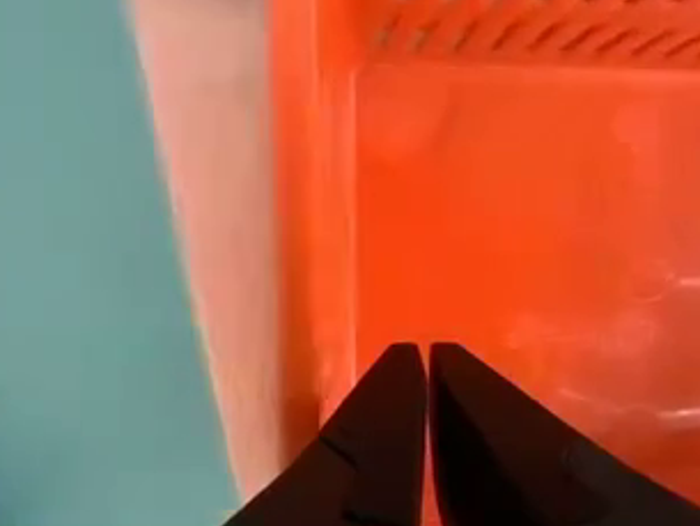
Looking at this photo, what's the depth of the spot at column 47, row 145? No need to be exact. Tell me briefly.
The range from the camera to the spot at column 47, row 145 is 29 centimetres.
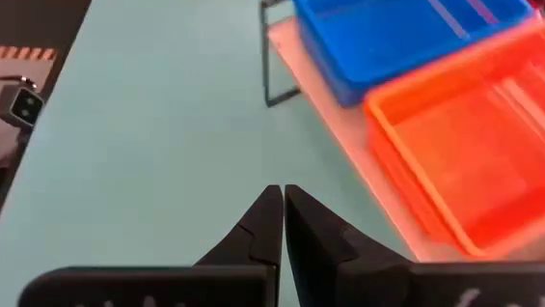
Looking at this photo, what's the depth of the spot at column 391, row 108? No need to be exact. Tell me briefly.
The range from the camera to the spot at column 391, row 108 is 23 centimetres.
